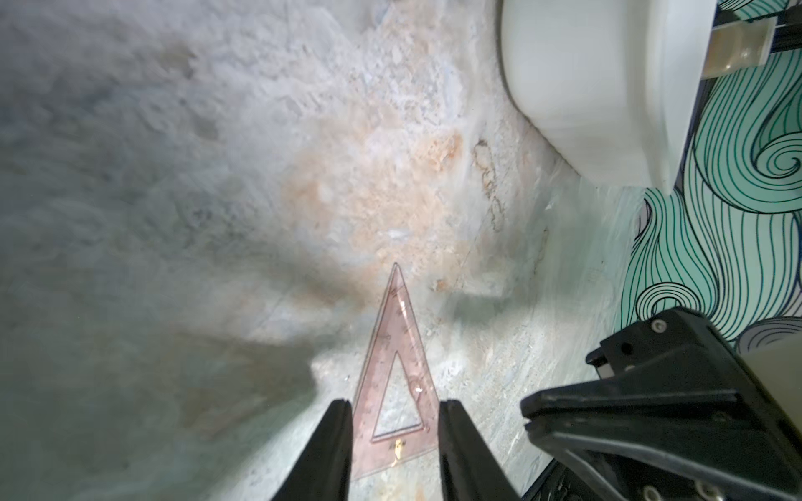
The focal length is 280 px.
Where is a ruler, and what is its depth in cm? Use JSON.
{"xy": [388, 449], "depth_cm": 13.6}
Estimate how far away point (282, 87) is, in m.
0.077
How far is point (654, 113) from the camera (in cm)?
11.9
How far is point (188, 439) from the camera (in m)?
0.075
